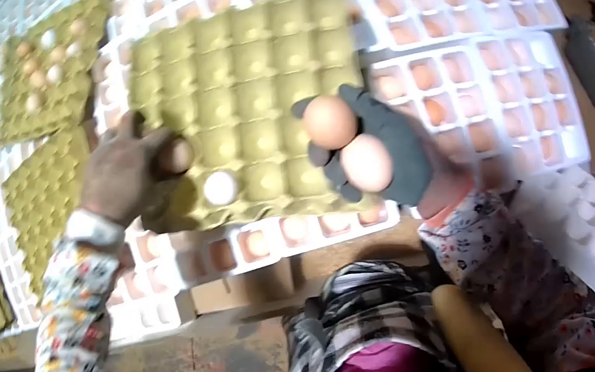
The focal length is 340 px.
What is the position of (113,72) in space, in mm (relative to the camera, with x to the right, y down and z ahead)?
(-357, -237, 559)

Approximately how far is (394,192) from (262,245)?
0.921 ft

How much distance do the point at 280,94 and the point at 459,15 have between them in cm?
35.0

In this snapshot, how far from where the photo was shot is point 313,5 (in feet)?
1.19

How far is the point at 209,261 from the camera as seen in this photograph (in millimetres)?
513

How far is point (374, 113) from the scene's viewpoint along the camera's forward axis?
253mm

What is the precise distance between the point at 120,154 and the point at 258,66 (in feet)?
0.65

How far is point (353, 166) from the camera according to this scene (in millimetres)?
269

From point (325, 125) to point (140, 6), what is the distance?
1.699ft

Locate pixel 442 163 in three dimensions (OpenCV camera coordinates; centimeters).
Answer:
(11.6, -2.1, 25.1)

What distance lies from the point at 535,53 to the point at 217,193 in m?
0.55

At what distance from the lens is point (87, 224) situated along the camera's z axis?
259 mm

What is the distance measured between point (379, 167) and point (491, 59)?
0.37 meters

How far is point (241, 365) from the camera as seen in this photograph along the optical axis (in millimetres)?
1335

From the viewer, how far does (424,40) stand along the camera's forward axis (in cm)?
46.3

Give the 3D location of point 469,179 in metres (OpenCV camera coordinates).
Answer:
(0.144, -0.010, 0.257)

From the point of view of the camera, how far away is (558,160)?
1.482 feet

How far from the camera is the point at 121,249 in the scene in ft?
1.70
